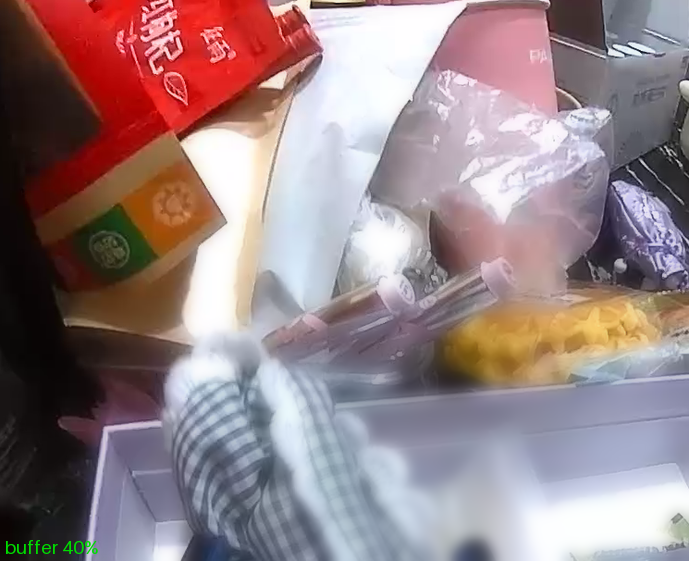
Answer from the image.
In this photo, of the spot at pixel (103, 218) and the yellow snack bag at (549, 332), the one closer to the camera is the spot at pixel (103, 218).
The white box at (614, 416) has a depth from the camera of 18cm.
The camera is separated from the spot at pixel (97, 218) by 15cm.
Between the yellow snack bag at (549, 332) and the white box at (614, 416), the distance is 4cm.
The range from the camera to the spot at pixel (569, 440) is 18cm.
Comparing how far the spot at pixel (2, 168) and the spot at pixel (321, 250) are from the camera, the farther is the spot at pixel (321, 250).
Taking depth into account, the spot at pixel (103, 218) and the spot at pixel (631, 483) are 21cm apart.
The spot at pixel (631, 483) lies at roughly 20cm from the camera.
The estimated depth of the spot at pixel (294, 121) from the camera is 22cm.
